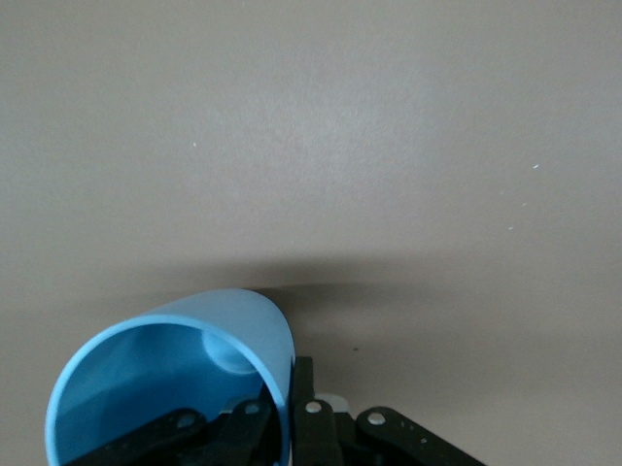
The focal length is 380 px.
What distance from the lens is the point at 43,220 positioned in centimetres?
21.6

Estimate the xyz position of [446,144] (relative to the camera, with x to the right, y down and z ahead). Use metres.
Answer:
(0.076, -0.053, 0.215)

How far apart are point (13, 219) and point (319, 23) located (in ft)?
0.68

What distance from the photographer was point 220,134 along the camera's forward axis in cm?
21.2

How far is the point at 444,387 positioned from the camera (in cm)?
23.2

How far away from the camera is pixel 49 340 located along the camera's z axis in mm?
225

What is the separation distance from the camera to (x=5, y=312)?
0.729ft

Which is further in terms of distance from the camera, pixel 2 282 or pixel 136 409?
pixel 2 282

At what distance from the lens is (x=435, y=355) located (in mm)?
229

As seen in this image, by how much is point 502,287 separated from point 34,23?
304 millimetres

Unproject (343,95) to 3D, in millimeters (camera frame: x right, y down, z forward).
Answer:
(17, -79, 211)

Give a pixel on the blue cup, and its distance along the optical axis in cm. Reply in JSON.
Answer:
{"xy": [175, 383], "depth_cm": 18.9}

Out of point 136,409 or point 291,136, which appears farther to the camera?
point 291,136

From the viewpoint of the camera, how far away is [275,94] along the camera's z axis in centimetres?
21.0

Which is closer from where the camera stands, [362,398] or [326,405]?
[326,405]

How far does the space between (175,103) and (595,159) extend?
0.797ft

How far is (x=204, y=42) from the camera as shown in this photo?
206 mm

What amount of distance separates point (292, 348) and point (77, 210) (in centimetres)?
14.6
